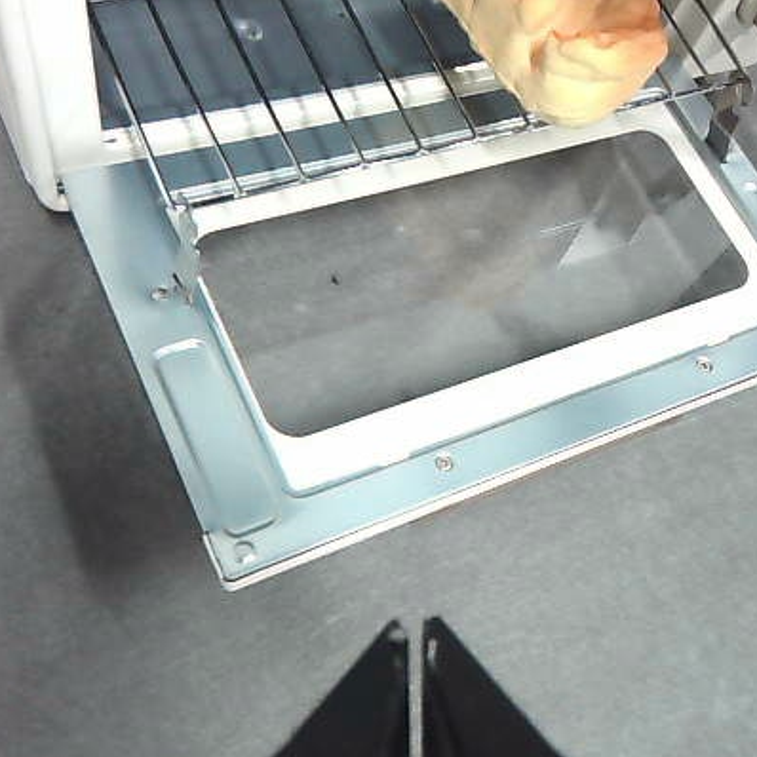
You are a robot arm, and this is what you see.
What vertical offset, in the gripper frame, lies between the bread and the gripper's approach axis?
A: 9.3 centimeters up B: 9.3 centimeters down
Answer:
A
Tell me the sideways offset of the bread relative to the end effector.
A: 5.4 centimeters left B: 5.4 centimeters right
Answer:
B
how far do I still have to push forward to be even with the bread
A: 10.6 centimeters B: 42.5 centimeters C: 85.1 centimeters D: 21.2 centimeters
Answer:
D
